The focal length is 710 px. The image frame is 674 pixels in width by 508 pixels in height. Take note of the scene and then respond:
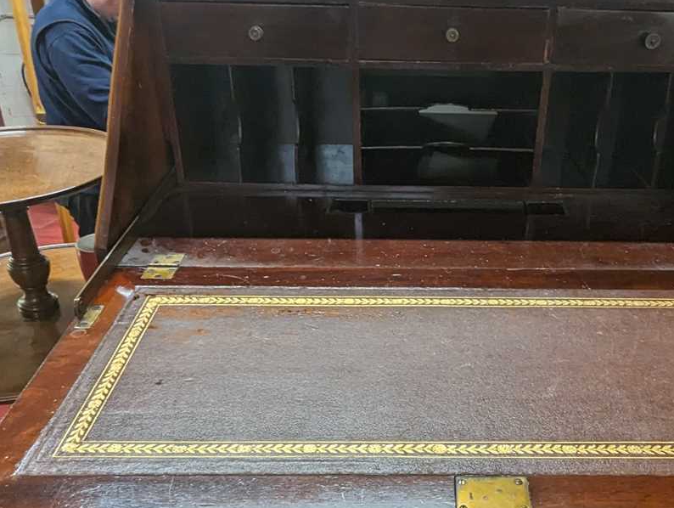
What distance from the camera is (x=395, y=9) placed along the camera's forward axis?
4.57 feet

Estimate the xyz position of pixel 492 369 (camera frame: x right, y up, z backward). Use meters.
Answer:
(0.23, -0.17, -1.04)

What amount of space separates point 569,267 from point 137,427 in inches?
31.6

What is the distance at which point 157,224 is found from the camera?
1496 millimetres

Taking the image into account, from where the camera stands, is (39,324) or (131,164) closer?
(131,164)

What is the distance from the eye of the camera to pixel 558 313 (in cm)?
117

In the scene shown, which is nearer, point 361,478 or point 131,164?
point 361,478

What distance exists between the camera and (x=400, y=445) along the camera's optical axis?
0.91m

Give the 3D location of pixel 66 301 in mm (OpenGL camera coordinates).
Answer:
(-699, -128, -1938)

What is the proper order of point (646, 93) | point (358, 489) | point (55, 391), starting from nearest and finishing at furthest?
1. point (358, 489)
2. point (55, 391)
3. point (646, 93)

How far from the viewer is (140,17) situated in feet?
4.67

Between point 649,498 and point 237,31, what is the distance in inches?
43.5

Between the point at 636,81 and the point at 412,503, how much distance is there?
3.87 feet

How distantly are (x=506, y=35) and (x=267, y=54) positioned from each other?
0.47 metres

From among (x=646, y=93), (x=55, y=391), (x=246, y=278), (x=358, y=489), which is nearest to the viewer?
(x=358, y=489)

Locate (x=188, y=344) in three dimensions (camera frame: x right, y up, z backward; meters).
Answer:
(-0.23, -0.14, -1.13)

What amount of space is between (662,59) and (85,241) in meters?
1.42

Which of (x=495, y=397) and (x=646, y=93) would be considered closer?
(x=495, y=397)

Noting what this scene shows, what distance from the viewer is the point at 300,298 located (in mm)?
1245

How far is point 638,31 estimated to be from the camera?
1364mm

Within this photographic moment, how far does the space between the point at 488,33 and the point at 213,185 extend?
68cm

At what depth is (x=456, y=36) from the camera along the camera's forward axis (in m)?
1.40

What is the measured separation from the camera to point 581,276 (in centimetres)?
127
